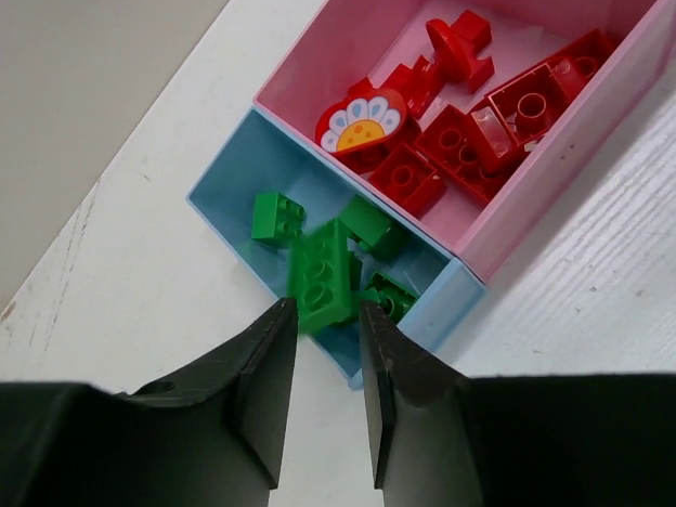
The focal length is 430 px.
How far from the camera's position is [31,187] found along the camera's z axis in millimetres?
414

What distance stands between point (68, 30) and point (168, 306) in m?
0.24

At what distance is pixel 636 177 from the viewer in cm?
21.9

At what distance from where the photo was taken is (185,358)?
334 millimetres

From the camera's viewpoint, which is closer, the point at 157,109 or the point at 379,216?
the point at 379,216

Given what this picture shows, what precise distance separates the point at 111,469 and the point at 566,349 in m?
0.22

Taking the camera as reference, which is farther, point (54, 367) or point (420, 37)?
point (54, 367)

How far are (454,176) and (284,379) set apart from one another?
0.16 meters

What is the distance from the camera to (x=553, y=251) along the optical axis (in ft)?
0.75

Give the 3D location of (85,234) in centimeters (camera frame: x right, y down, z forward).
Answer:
(-26.2, -2.0, 43.7)

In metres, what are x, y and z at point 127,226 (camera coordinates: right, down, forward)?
(-0.203, -0.025, 0.408)

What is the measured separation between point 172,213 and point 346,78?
19.6 centimetres

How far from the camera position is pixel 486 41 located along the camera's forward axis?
0.27 metres

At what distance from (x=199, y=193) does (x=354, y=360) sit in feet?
0.48

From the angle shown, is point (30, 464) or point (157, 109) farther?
point (157, 109)

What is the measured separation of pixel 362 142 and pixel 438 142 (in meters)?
0.04

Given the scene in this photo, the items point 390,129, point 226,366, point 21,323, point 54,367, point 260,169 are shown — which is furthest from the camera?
point 21,323

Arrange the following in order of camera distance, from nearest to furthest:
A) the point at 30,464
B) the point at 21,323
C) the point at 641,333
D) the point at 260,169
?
the point at 30,464 → the point at 641,333 → the point at 260,169 → the point at 21,323

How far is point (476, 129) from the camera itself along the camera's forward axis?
22.0cm

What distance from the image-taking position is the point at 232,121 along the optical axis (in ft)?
1.23

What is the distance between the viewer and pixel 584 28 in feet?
0.76

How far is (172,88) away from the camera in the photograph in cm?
42.8

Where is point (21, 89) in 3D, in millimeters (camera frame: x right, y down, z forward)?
(-267, -138, 359)
